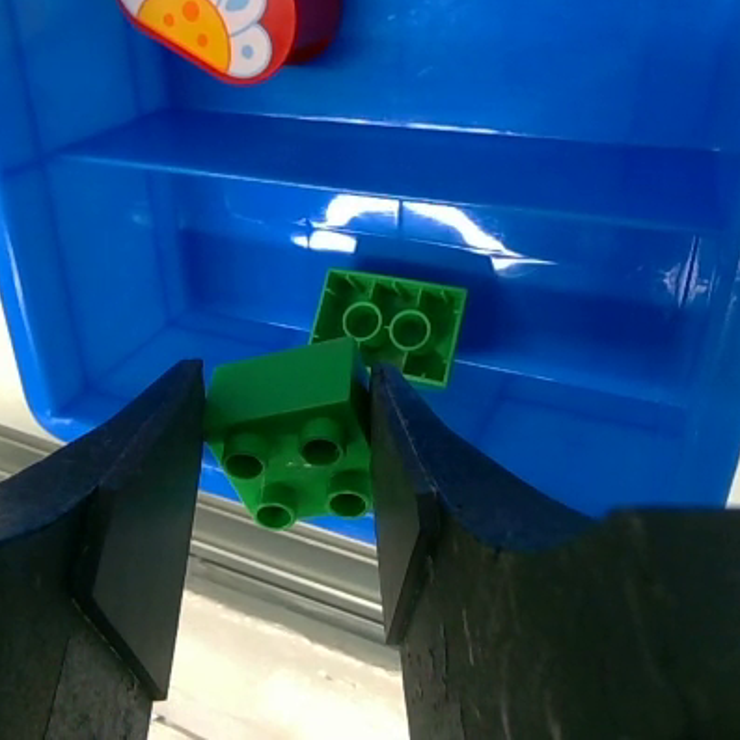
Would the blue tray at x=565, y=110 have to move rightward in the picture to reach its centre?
no
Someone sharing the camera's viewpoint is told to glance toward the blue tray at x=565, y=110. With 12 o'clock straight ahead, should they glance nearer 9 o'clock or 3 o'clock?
3 o'clock
